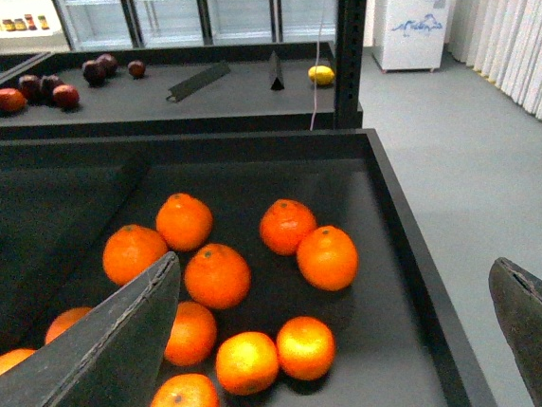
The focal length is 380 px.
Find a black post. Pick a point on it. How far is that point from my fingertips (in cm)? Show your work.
Where the fingertips would meet: at (333, 268), depth ~ 10.0 cm
Black post: at (352, 37), depth ~ 82.0 cm
Forward = object depth - fingertip depth = 82.0 - 10.0 = 72.0 cm
Right of the fingertips ~ 9.9 cm
Down from the fingertips ~ -34.1 cm
Straight-line distance = sqrt(forward**2 + right**2 + down**2) = sqrt(72.0**2 + 9.9**2 + (-34.1)**2) = 80.3 cm
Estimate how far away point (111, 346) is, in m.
0.070
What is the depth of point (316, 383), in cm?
46.3
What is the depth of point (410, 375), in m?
0.470
